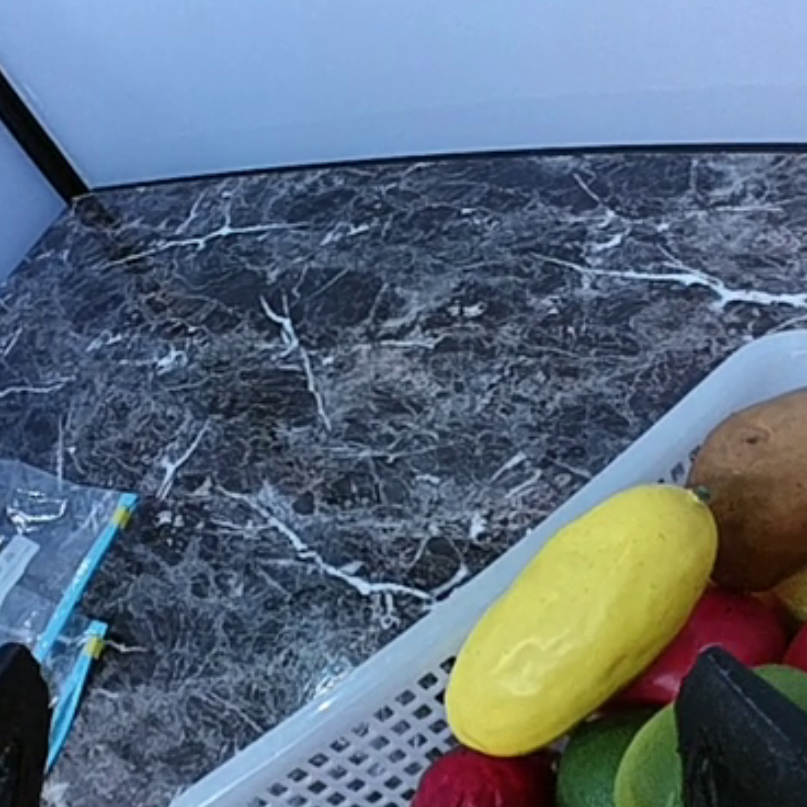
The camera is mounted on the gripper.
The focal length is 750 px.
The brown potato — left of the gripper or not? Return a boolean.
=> False
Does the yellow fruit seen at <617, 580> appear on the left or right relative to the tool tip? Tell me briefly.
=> Right, judging by the image.
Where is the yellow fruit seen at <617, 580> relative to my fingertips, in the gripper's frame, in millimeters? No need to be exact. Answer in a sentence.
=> It's 75 mm to the right, 70 mm down and 90 mm forward in the gripper's frame.
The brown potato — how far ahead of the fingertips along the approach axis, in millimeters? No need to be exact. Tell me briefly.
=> Around 122 mm to go.
